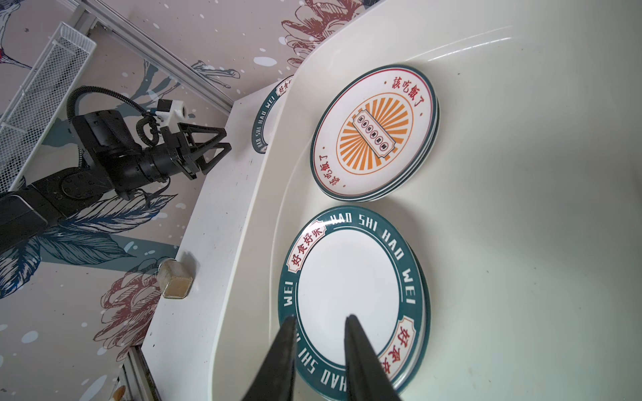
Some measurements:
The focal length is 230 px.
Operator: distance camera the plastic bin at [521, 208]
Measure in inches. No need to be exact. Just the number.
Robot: 8
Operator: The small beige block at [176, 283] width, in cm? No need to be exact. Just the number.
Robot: 8
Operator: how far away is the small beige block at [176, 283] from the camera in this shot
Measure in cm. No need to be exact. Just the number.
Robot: 50
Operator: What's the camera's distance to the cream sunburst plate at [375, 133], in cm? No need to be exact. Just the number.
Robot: 30
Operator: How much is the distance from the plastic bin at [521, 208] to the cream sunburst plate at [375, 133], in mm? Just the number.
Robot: 169
